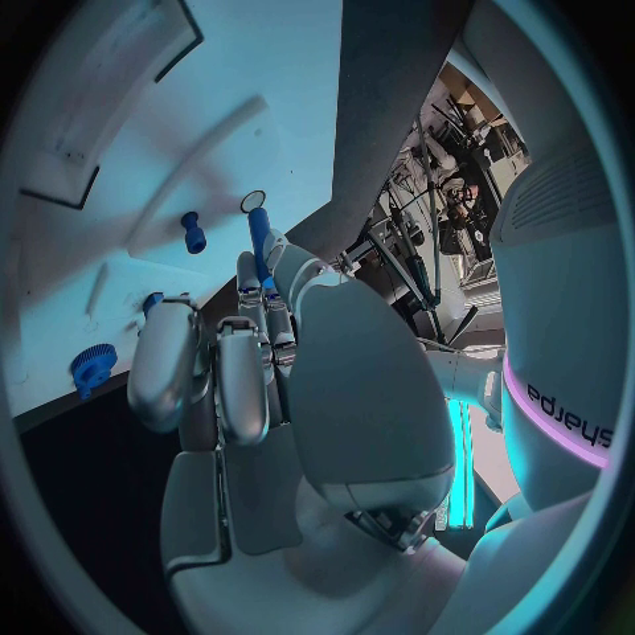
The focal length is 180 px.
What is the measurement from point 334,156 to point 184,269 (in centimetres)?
16.6

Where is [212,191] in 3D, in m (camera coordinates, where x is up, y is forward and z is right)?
(0.065, 0.093, -0.064)

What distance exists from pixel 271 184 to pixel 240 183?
0.033 meters

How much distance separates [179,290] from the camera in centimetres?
15.4

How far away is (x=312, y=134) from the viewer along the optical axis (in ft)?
0.354

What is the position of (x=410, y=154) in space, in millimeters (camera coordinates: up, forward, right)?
(1795, 1834, 1353)

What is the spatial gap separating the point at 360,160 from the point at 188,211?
0.190 metres

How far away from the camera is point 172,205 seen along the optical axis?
0.079m

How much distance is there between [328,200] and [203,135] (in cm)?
18.8

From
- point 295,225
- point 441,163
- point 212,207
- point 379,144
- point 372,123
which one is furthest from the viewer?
point 441,163

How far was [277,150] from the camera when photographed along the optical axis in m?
0.102

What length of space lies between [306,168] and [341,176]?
0.072m

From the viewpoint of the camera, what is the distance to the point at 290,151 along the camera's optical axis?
11.1cm

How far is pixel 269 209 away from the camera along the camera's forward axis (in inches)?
6.16

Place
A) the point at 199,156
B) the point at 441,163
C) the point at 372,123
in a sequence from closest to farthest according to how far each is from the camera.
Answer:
the point at 199,156 → the point at 372,123 → the point at 441,163

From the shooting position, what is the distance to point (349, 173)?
195 mm

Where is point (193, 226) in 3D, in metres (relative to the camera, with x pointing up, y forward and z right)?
(0.047, 0.095, -0.077)

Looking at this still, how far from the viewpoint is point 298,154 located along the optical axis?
0.119 m

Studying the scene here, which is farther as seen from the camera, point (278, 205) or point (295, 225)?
point (295, 225)

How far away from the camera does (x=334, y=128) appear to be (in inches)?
4.47

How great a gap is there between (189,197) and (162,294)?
9.0 centimetres

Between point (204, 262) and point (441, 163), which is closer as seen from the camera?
point (204, 262)
